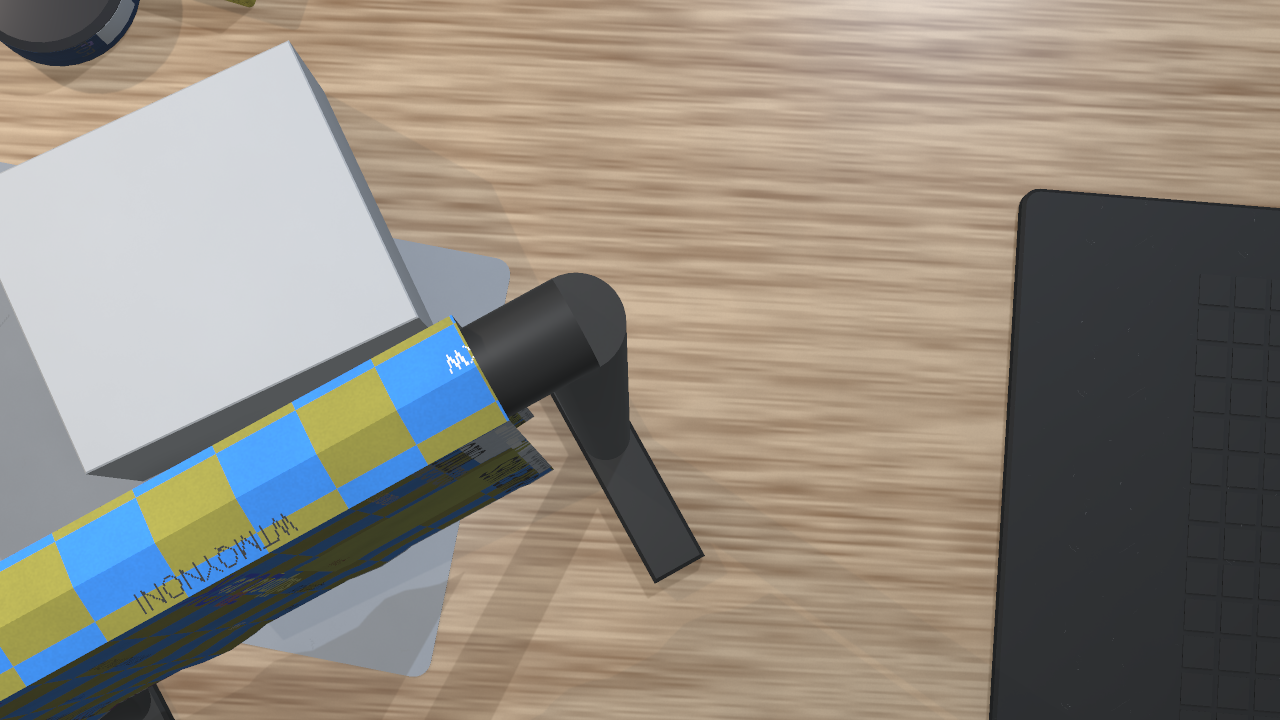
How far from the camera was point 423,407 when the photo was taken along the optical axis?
41.1 cm

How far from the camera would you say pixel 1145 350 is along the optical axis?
89.1 cm

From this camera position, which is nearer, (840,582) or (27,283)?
(27,283)

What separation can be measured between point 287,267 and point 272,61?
0.333ft

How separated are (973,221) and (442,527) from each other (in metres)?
0.428

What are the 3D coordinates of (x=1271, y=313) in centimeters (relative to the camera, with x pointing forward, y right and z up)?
(89.4, 33.4, 2.5)

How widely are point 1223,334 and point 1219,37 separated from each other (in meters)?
0.166

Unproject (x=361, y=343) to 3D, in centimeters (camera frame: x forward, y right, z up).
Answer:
(80.6, -13.3, 0.8)

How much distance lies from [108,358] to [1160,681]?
55.2 centimetres

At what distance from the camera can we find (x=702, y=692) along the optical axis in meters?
0.883

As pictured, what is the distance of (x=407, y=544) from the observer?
22.83 inches

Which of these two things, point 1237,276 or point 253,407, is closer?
point 253,407

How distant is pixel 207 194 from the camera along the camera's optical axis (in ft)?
2.666

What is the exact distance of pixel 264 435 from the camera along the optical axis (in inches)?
16.24

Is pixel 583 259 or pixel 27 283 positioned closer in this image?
pixel 27 283

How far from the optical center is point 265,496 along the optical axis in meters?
0.408

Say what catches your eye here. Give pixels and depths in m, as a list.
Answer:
- box [200, 266]: 0.809 m

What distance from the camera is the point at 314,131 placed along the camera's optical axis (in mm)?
816
